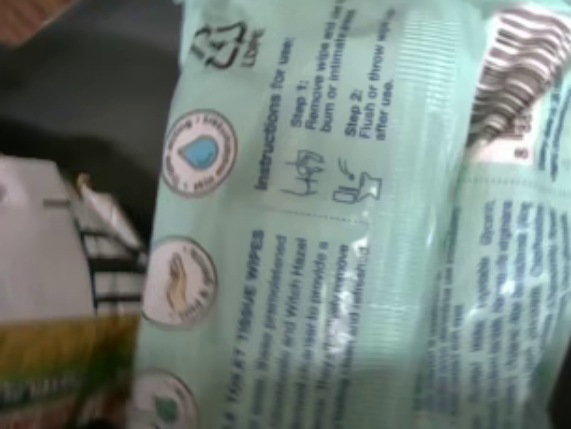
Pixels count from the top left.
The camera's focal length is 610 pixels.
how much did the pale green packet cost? i can't tell what it cost from a photo.
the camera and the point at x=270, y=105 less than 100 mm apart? yes
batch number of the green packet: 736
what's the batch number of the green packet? it's 736
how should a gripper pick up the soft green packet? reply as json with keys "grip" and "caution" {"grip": "close gently across the body of the packet", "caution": "don't squeeze hard or snag the thin plastic film"}
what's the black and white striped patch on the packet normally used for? it's a barcode, normally scanned to identify the product, like at a checkout.
